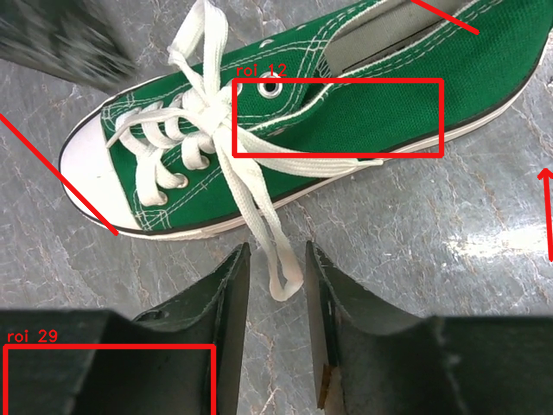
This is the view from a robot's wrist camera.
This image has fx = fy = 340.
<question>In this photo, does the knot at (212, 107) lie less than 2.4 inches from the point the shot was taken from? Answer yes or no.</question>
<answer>No.</answer>
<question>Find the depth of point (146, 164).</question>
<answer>It's roughly 6.4 inches from the lens.</answer>
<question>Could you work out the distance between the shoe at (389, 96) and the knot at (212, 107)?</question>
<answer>Straight line: 2.7 inches.</answer>
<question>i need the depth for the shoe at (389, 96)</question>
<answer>I'd say 5.3 inches.</answer>
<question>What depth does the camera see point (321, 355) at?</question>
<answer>The depth is 3.8 inches.</answer>
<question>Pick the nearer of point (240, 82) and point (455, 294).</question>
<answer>Should be point (240, 82).</answer>
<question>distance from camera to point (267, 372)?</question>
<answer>8.5 inches or so.</answer>
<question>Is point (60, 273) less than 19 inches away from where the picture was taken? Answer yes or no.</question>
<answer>Yes.</answer>
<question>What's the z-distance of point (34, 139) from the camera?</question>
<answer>About 10.3 inches.</answer>
